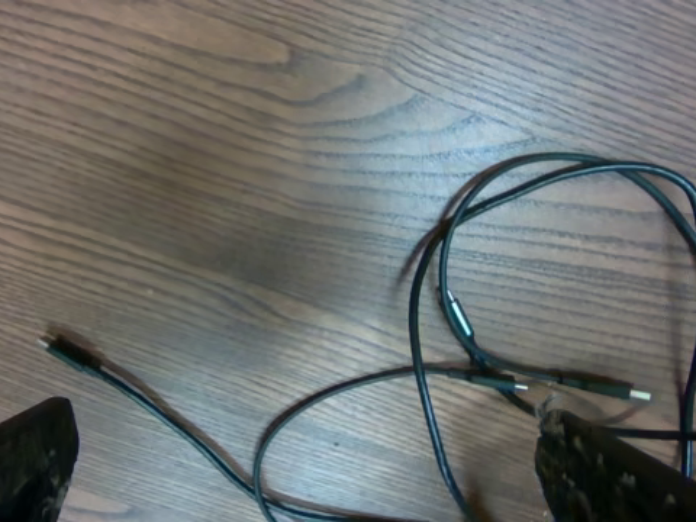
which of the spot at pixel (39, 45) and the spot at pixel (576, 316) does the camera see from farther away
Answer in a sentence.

Between the spot at pixel (39, 45) and the spot at pixel (576, 316), the one lying at greater depth is the spot at pixel (576, 316).

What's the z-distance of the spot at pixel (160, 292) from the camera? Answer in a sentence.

The spot at pixel (160, 292) sits 25.5cm from the camera.

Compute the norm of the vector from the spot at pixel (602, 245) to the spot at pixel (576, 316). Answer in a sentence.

The segment joining the spot at pixel (602, 245) and the spot at pixel (576, 316) has a length of 4.2cm.

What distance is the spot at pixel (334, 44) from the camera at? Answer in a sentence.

Measured from the camera, the spot at pixel (334, 44) is 23.4cm away.

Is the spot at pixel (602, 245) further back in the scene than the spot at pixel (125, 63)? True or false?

True

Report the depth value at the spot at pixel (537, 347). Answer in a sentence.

The z-distance from the camera to the spot at pixel (537, 347) is 27.5cm.

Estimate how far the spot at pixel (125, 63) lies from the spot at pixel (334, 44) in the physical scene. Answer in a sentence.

Measured point to point, the spot at pixel (334, 44) and the spot at pixel (125, 63) are 10.6cm apart.

